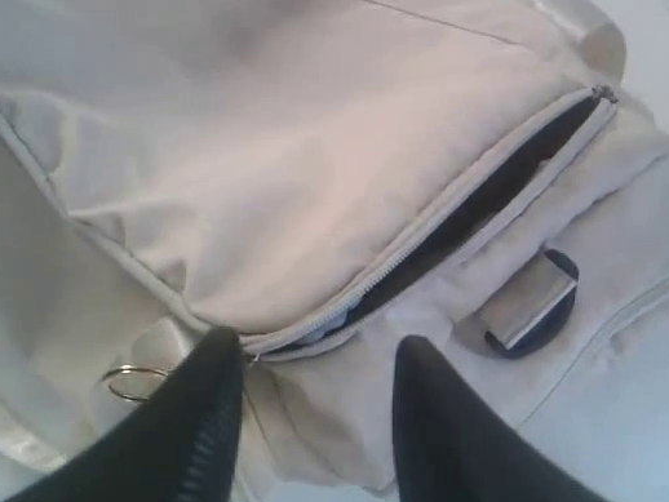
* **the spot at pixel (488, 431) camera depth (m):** 0.09
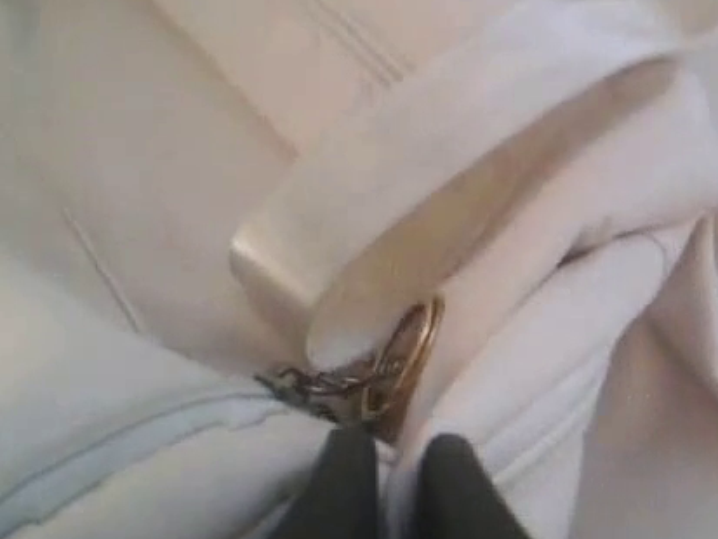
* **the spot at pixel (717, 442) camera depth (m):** 0.20
